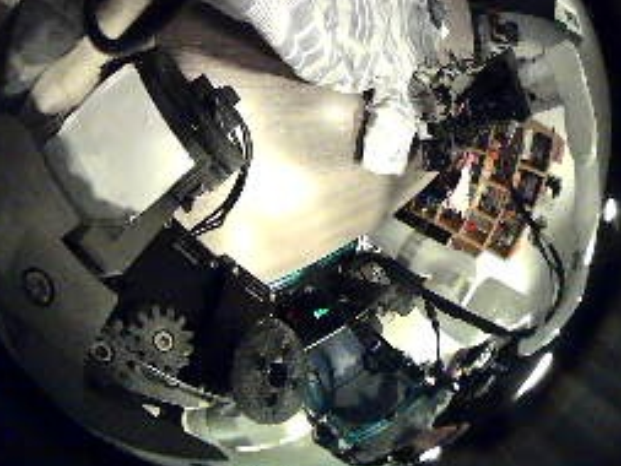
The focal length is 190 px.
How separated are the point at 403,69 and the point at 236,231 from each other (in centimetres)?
32.1

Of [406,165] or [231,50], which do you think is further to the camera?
[406,165]

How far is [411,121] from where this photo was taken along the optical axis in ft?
0.82

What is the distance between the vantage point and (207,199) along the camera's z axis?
0.551 ft

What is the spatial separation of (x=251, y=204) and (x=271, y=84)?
0.13 meters

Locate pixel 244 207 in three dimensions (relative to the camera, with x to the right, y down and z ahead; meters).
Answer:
(-0.072, -0.025, 0.197)

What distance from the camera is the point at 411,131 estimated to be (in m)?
0.27

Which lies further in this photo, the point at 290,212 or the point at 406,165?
the point at 406,165

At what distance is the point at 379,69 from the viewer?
15.9cm

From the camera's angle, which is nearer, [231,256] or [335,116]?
[335,116]

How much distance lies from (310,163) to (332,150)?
3.5 cm

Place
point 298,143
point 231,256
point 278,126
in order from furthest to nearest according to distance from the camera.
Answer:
point 231,256 > point 298,143 > point 278,126

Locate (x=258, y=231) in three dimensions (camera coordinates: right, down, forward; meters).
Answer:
(-0.062, 0.000, 0.230)

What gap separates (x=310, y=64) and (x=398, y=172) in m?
0.26

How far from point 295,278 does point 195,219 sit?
0.36m

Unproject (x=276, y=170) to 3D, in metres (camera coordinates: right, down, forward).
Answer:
(-0.037, -0.066, 0.190)

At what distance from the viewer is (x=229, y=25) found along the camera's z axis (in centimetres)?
7.5

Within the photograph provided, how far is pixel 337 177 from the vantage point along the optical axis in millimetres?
250

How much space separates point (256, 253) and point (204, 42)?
24.5cm

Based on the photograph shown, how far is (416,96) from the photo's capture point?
249 millimetres

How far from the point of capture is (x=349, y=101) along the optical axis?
0.19 meters

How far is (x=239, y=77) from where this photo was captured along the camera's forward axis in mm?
111

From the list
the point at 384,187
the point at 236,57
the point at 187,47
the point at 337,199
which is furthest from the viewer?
the point at 384,187
